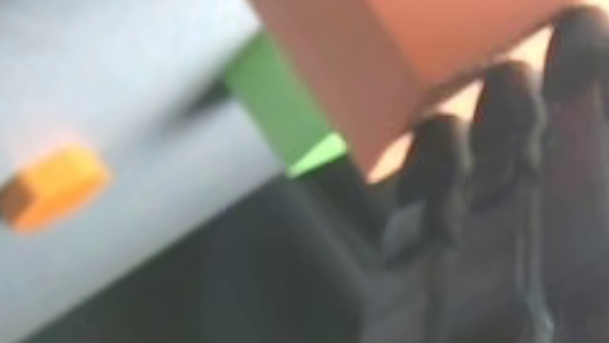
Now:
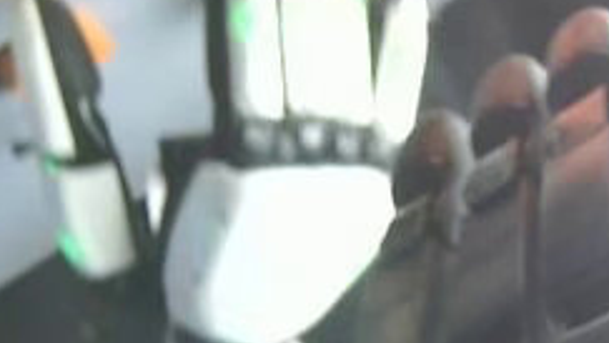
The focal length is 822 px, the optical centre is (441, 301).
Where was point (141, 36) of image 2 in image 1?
[137, 154]
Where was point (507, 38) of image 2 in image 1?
hidden
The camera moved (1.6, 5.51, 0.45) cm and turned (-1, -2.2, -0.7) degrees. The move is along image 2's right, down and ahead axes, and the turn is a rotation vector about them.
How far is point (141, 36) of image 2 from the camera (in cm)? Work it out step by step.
In image 1: (137, 154)
Lens distortion: small
Corrected for the turn = (137, 154) rotated by (1, 2.2, 0.7) degrees = (173, 138)
Disparity in y = 138 - 36 = 102 px
Pixels from centre = 138 - 301 = -163 px
Depth = (focal length * move down - pixels from centre * move ahead) / disparity = (822 * 5.51 - (-163) * 0.45) / 102 = (4529.22 - (-73.35)) / 102 = 4602.57 / 102 = 45.1 cm
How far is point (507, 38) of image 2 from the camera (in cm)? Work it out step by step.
In image 1: hidden, so can't triangulate
Estimated depth ~ 88.4 cm
